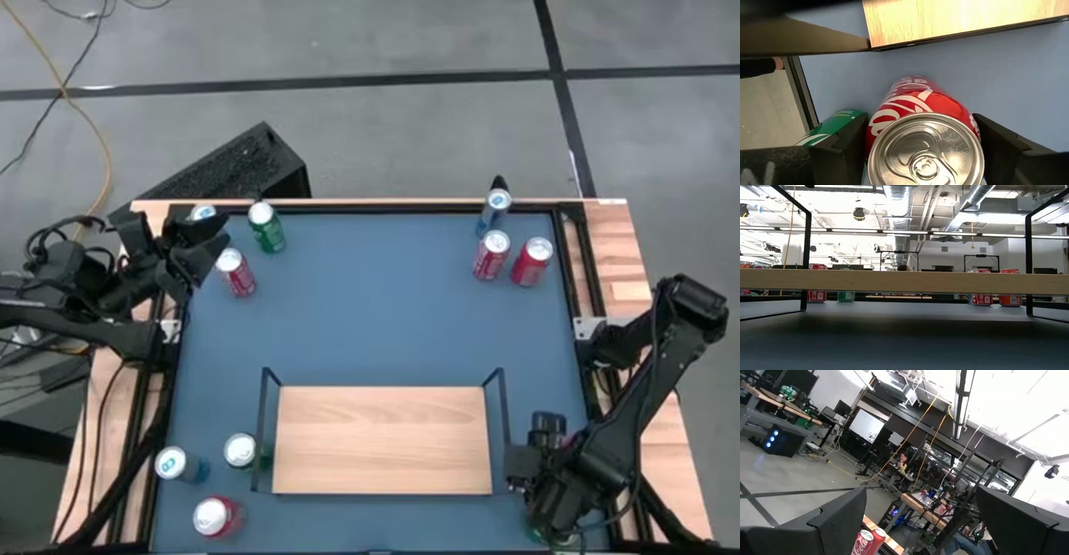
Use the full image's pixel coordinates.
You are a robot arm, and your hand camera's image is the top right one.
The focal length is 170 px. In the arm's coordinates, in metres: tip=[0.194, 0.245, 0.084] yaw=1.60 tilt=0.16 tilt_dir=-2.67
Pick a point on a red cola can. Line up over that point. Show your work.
Red cola can: pixel (919, 138)
Where the gripper would land: (922, 121)
Offset right in the image ≈ -0.003 m
Offset up in the image ≈ 0.006 m, after correcting for the viewing angle (in raw pixels, the point is below the landing spot)
Image right, in the arm's axes = (cos(yaw), sin(yaw)) = (cos(1.60), sin(1.60)) = (-0.029, 1.000)
Image up, in the arm's axes = (-sin(yaw), cos(yaw)) = (-1.000, -0.029)
Move = offset right * image right + offset up * image up = -0.003 * (-0.029, 1.000) + 0.006 * (-1.000, -0.029) = (-0.006, -0.003) m
Target = tip + move = (0.194, 0.245) + (-0.006, -0.003) = (0.188, 0.242) m
Distance to move = sqrt((-0.006)^2 + (-0.003)^2) = 0.007 m
Lined up before the move (within 0.02 m)? 0.007 < 0.02, so yes
